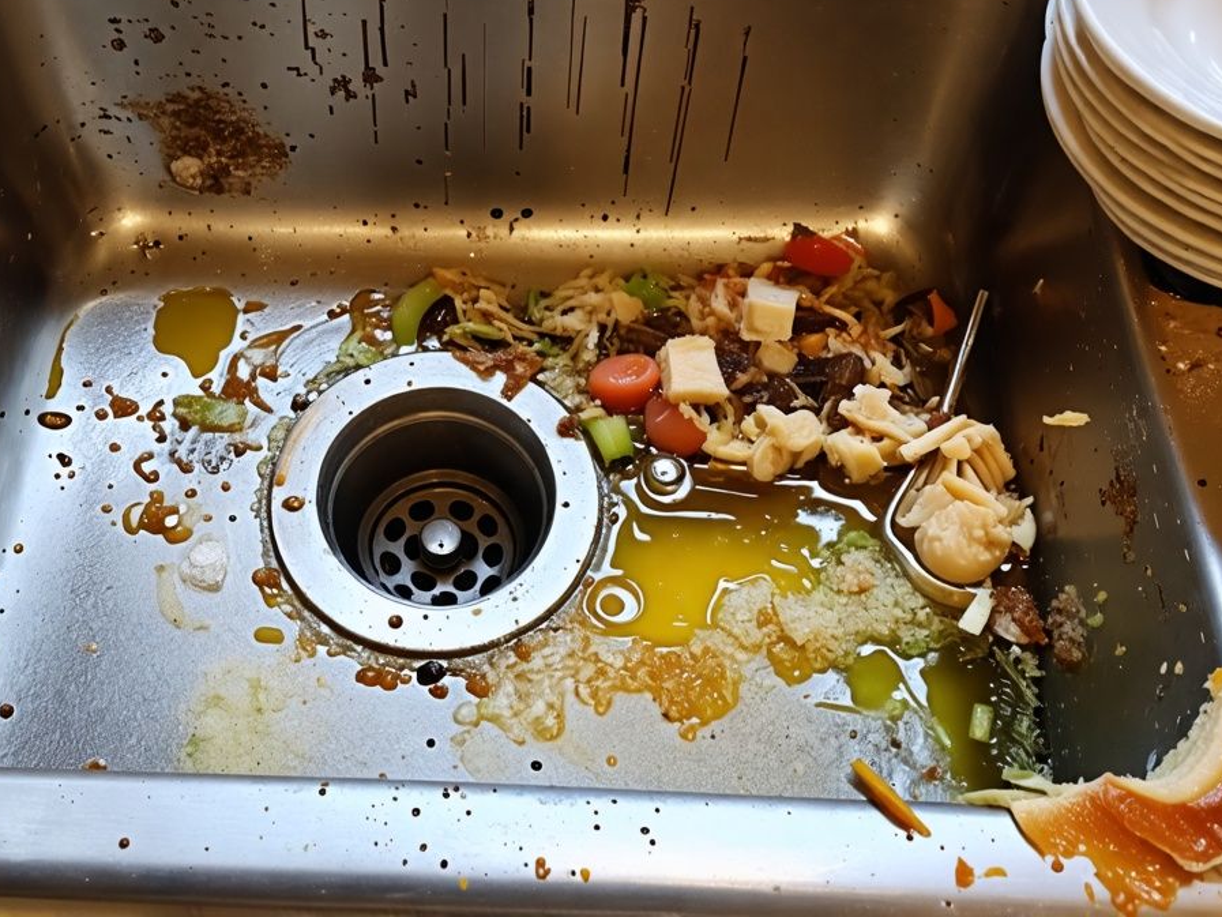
To fit around the drain strainer at <433, 507>, the fingers should spread 11.6 cm.
The metal spoon at <917, 476> lies at a distance from the drain strainer at <433, 507> of about 17.0 cm.
From where the picture was taken, the metal spoon is about 49.8 cm away.
The distance from the camera to the drain strainer at <433, 507> is 54.1 cm.
